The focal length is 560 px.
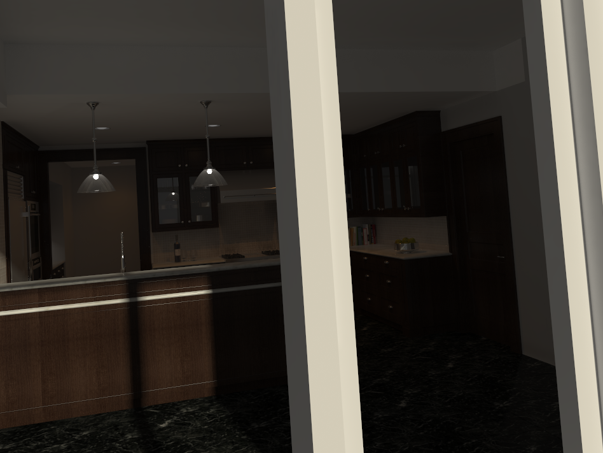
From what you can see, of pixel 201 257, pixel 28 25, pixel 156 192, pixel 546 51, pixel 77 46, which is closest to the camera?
pixel 546 51

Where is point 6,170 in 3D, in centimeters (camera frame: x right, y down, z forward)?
(-295, -56, 558)

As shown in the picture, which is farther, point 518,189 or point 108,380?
point 518,189

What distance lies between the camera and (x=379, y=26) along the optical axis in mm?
4484

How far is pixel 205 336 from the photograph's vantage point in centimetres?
488

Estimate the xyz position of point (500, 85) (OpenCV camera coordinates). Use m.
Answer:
(1.98, -1.40, 5.49)

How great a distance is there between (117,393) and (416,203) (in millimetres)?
3892

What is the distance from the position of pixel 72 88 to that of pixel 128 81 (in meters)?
0.44

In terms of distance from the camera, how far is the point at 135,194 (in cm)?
1124

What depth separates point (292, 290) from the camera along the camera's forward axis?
116 cm

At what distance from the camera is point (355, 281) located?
8069 millimetres

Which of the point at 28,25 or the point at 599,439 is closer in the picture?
the point at 599,439

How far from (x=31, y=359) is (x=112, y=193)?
7016 mm

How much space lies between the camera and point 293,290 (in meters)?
1.15

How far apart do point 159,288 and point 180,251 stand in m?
3.09

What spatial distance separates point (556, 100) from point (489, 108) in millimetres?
4642

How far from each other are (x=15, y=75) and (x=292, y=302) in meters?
4.10

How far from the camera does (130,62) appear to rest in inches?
180

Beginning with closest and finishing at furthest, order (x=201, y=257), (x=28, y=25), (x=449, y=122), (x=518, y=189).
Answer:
1. (x=28, y=25)
2. (x=518, y=189)
3. (x=449, y=122)
4. (x=201, y=257)

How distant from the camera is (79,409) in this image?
4.68 m

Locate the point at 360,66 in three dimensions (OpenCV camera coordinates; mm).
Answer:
(558, -1492, 5146)

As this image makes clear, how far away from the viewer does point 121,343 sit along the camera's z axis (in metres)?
4.69
